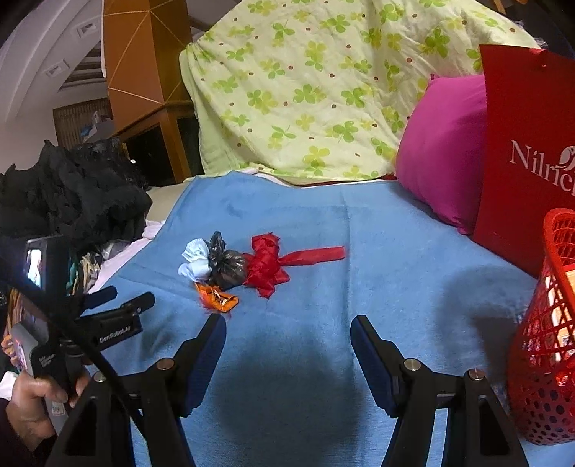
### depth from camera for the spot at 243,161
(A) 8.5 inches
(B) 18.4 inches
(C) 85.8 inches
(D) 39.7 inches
D

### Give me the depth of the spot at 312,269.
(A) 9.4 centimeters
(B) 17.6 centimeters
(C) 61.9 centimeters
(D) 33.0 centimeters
D

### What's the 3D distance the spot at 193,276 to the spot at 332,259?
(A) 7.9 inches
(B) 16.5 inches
A

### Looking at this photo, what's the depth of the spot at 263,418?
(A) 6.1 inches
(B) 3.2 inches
A

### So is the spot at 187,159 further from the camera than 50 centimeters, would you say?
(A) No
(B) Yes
B

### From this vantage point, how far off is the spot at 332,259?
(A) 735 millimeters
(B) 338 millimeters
B

